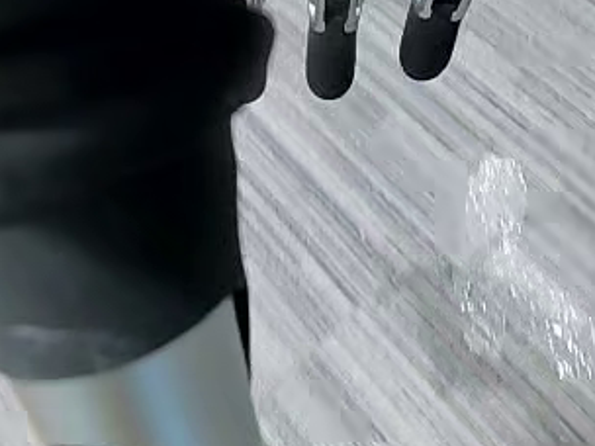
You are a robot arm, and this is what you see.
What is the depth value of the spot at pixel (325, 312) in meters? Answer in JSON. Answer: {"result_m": 0.618}
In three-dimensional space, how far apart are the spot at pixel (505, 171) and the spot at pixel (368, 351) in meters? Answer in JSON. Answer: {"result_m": 0.220}
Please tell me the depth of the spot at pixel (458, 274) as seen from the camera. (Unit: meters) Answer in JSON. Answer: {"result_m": 0.568}
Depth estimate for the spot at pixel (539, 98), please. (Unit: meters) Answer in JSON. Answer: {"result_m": 0.561}
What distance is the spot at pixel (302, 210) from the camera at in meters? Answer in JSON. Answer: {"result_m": 0.647}
